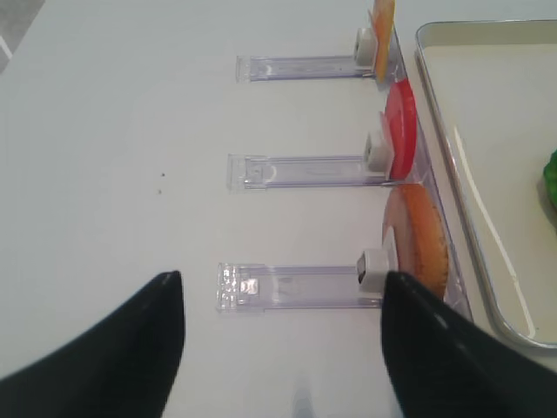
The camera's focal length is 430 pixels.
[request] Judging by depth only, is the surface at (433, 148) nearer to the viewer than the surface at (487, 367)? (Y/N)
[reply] N
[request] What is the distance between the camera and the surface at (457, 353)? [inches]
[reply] 3.1 inches
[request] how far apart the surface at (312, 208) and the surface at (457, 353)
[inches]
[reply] 12.2 inches
